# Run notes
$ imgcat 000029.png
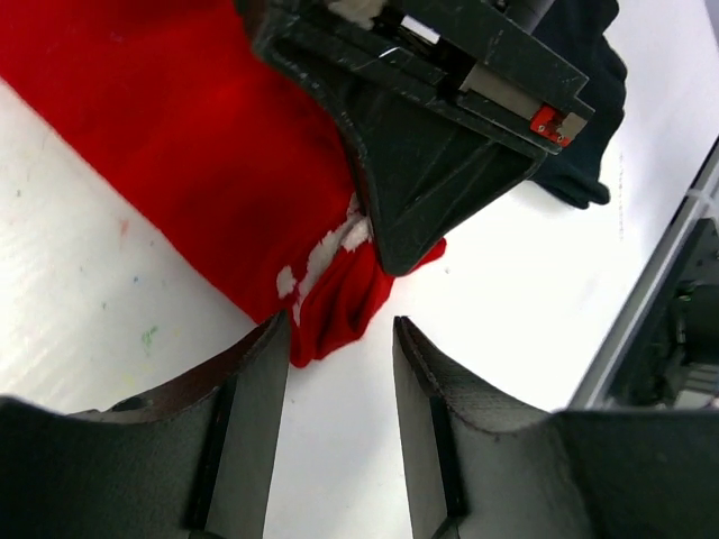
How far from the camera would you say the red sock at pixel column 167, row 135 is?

15.5 centimetres.

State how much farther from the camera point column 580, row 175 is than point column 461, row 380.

16.5 centimetres.

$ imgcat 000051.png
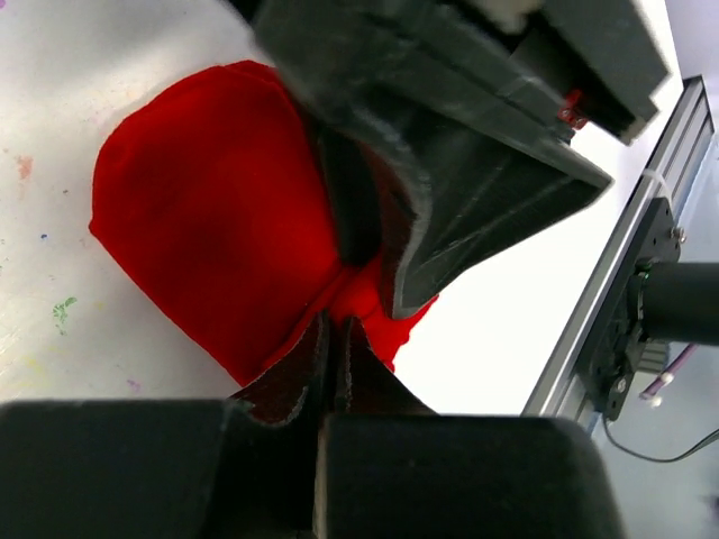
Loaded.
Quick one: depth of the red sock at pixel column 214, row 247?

14.3 centimetres.

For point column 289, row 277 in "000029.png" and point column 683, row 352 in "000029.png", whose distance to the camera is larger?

Point column 683, row 352 in "000029.png".

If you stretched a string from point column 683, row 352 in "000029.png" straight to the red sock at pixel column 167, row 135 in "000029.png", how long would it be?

38.4 centimetres.

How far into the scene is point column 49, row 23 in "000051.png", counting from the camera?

11.9 centimetres.

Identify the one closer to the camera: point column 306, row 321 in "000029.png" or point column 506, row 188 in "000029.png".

Point column 506, row 188 in "000029.png".

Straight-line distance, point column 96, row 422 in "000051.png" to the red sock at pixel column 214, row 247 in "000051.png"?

11.5 centimetres.

